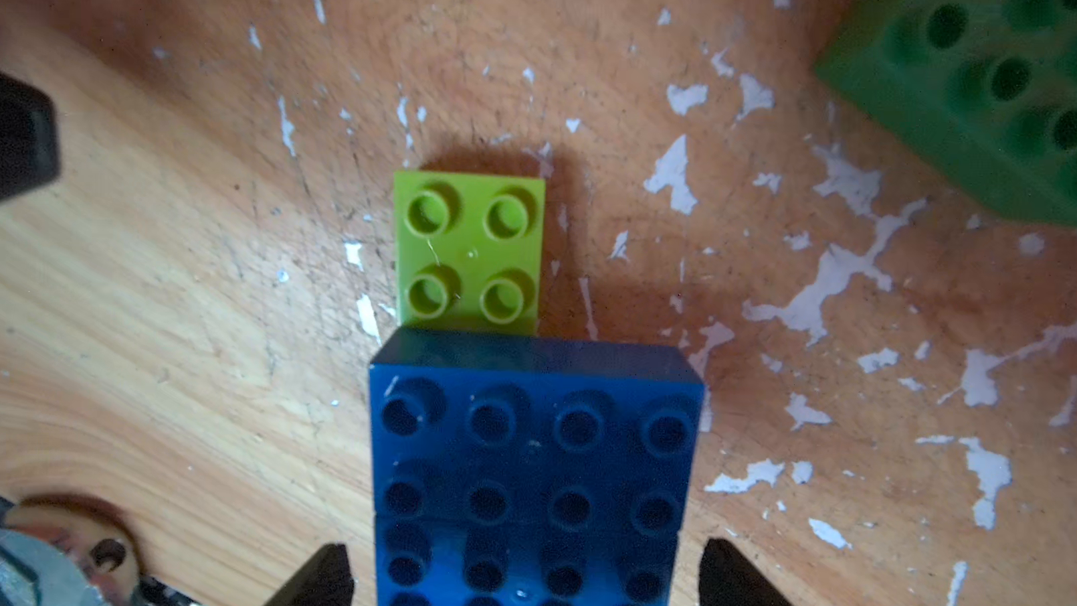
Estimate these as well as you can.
<question>distance from camera to the lime brick located at column 469, row 244 (m)?</question>
<answer>0.10 m</answer>
<question>Checking: how far is the blue bricks located at column 534, row 497 from the lime brick located at column 469, row 244 (m)?</question>
<answer>0.05 m</answer>
<question>I need the width of the lime brick located at column 469, row 244. In m, please.</question>
<answer>0.03 m</answer>
